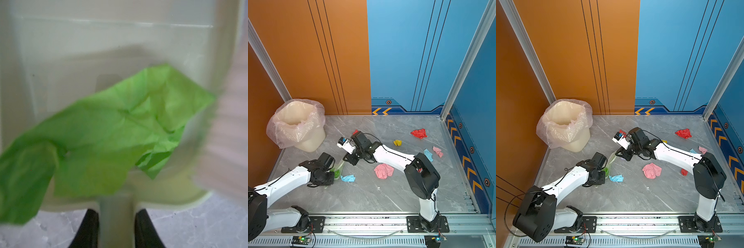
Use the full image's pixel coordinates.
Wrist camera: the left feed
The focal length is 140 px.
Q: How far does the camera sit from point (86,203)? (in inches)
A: 2.8 inches
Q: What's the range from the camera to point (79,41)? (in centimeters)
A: 7.5 centimeters
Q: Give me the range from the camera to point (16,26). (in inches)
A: 3.0 inches
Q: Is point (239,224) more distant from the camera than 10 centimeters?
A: Yes
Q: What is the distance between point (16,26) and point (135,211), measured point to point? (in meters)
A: 0.118 meters
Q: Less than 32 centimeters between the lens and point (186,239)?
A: Yes
